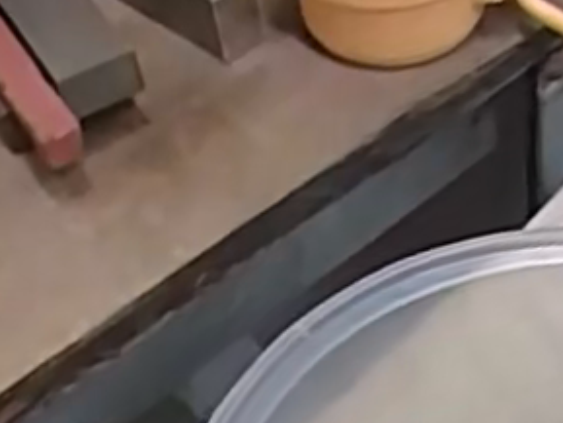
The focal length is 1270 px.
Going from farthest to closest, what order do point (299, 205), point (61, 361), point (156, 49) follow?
point (156, 49), point (299, 205), point (61, 361)

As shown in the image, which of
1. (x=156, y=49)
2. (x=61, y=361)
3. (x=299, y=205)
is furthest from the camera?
(x=156, y=49)

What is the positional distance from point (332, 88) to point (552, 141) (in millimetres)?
86

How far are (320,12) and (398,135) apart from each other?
45 mm

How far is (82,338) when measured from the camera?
0.332 m

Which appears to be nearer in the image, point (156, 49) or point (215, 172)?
point (215, 172)

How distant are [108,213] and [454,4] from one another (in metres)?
0.118

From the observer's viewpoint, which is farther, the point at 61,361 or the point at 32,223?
the point at 32,223

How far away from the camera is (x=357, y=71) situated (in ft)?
1.273

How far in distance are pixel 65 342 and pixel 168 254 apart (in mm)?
36

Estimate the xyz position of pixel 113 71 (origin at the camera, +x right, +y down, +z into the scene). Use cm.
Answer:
(-4.7, -3.9, 35.9)

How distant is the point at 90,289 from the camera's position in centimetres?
34.6

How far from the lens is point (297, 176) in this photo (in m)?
0.365

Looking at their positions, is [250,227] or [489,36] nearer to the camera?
[250,227]

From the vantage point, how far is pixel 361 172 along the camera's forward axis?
14.66 inches

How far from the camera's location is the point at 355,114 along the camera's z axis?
375mm

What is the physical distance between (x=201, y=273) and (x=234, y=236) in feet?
0.044

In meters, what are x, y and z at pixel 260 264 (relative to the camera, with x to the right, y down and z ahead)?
(-0.006, 0.015, 0.368)

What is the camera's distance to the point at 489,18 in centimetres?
38.6

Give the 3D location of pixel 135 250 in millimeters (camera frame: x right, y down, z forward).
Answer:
(-40, 11, 358)

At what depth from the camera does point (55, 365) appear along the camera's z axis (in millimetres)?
331

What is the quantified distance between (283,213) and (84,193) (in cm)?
5.8

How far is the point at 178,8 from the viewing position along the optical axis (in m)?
0.410
